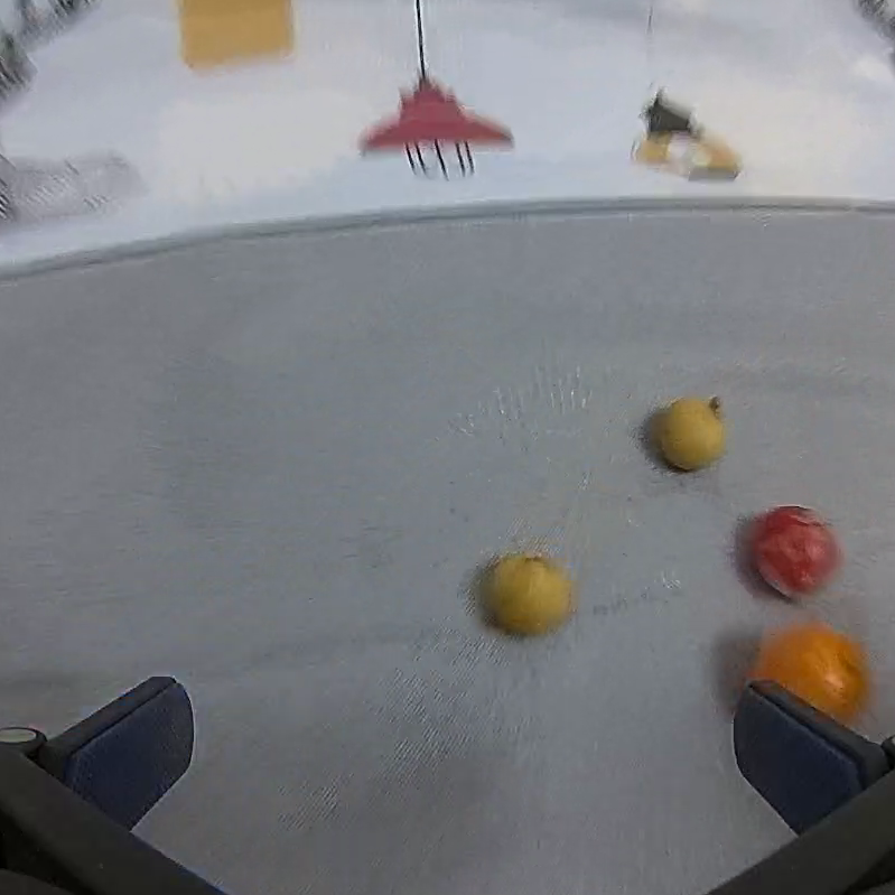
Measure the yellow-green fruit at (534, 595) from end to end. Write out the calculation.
Real size: about 2.8 cm
Endpoints: (485, 595), (572, 595)
Apparent size = 572 - 485 = 87 px
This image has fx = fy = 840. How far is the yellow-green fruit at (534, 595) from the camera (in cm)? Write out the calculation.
Depth = focal length * real size / apparent size = 840 * 2.8 / 87 = 27.0 cm
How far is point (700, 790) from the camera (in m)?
0.237
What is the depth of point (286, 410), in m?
0.306
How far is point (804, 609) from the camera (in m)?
0.277
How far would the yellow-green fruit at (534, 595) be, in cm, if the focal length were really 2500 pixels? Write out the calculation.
Depth = focal length * real size / apparent size = 2500 * 2.8 / 87 = 80.5 cm
